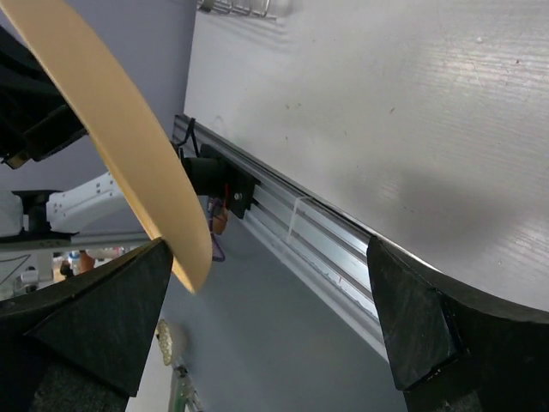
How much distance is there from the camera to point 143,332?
119 millimetres

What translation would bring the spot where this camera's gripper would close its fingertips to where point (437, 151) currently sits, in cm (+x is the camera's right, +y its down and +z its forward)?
(13.0, -6.1, 11.9)

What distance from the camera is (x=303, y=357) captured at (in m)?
0.41

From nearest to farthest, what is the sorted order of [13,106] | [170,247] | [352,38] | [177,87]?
1. [170,247]
2. [13,106]
3. [352,38]
4. [177,87]

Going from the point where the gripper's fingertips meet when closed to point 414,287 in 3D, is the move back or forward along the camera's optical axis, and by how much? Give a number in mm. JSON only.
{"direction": "back", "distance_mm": 53}

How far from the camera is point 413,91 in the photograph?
0.935 ft

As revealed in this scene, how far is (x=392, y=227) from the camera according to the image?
12.02 inches

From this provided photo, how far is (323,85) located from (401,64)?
102mm

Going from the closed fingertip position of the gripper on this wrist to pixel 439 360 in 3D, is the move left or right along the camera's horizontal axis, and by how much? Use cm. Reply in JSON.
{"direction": "right", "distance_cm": 4.4}

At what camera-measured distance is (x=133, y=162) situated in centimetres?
11.9

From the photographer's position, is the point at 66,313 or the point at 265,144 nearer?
the point at 66,313

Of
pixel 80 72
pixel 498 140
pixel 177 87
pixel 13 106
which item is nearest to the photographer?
pixel 80 72

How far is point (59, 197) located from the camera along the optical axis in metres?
0.56

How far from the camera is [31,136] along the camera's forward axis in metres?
0.26

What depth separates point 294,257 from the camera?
16.49 inches

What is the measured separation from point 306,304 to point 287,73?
28.9cm

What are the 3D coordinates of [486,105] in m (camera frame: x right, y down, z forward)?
(0.146, -0.070, 0.237)

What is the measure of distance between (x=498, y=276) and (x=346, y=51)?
0.25 m

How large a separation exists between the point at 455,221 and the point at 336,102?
176 millimetres

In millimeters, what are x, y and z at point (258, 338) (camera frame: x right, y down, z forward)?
(-33, 197, 494)

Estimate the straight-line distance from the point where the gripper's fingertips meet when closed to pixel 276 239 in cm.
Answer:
30.1

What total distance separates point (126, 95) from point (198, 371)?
0.70 m

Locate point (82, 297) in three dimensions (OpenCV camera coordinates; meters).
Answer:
(-0.050, 0.023, 0.084)

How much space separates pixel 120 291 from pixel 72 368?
1.02 inches

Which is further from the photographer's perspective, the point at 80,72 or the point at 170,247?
the point at 170,247

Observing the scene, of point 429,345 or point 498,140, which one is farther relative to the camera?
point 498,140

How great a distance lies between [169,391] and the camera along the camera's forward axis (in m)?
0.77
